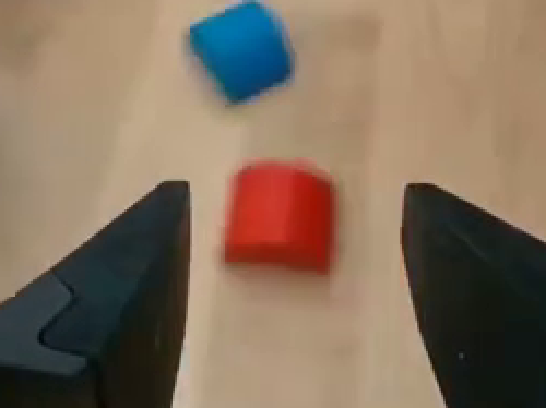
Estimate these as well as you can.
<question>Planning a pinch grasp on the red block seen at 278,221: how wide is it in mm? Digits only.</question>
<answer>35</answer>
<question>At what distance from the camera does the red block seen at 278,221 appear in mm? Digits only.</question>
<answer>226</answer>
